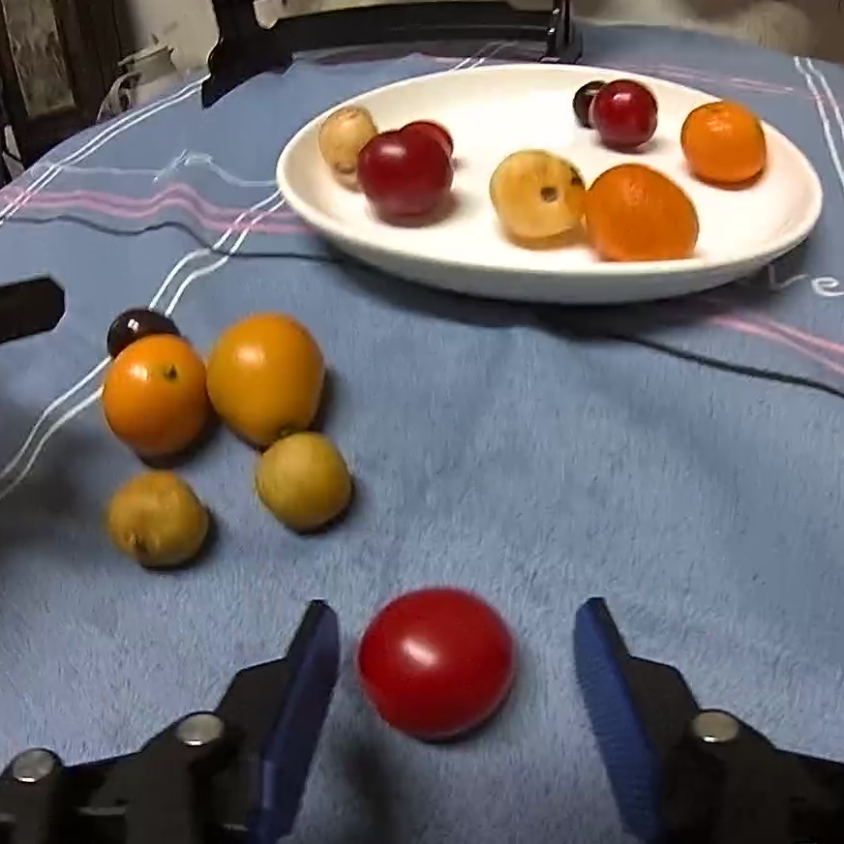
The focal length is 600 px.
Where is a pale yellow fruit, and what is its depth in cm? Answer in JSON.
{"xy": [303, 484], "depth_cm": 14.7}
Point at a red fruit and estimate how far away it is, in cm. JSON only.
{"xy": [432, 659], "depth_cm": 10.8}
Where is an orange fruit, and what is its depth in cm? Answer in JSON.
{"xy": [642, 213], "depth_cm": 19.0}
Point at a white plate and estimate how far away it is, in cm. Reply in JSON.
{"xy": [507, 108], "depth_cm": 32.2}
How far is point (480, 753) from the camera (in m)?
0.12
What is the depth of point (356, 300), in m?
0.22
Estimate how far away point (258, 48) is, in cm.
49.1
